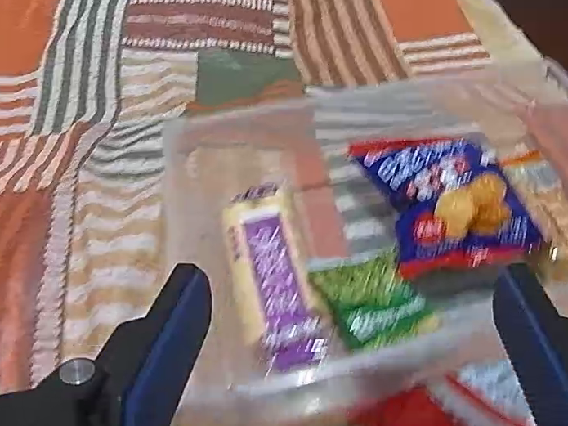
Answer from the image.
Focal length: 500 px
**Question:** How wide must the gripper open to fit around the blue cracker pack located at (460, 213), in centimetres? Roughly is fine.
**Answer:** 6 centimetres

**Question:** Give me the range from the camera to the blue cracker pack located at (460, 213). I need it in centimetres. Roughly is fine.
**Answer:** 25 centimetres

